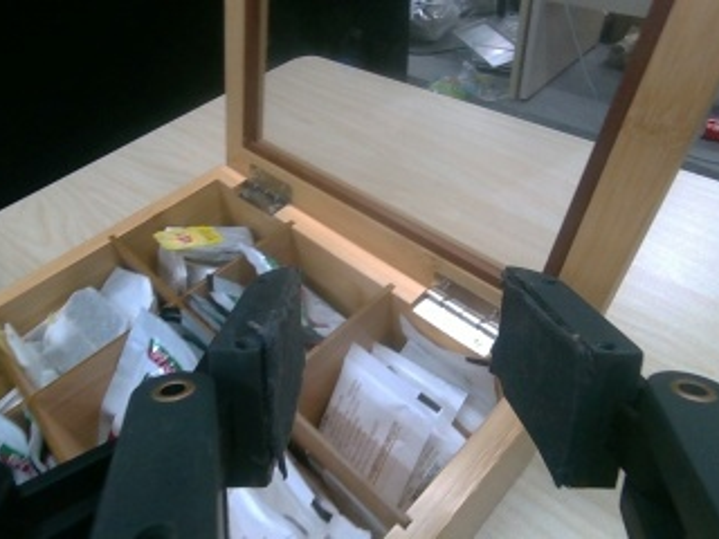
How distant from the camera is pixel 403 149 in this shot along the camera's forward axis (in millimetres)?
221

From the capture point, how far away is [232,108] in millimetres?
281

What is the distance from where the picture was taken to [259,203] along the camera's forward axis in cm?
27.3

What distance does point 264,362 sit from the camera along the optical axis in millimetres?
73

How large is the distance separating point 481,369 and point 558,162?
0.273 ft

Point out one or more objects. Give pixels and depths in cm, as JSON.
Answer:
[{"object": "yellow-labelled packet", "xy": [192, 239], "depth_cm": 26.2}, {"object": "hinges", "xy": [452, 313], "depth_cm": 20.8}]

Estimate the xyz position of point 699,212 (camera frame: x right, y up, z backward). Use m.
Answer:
(0.238, 0.040, -0.341)

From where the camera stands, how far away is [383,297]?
216mm

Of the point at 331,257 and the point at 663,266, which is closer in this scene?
the point at 331,257

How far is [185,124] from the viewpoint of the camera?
0.489 m

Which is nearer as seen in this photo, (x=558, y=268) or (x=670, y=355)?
(x=558, y=268)

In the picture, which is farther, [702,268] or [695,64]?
[702,268]

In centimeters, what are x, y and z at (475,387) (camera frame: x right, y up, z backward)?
(4.8, -4.9, -20.3)

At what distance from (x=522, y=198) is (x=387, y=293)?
0.227 ft

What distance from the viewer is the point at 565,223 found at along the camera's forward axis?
0.548 ft

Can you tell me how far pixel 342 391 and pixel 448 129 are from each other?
0.400ft

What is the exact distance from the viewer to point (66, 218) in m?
0.403

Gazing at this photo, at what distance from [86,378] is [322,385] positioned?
10.1cm
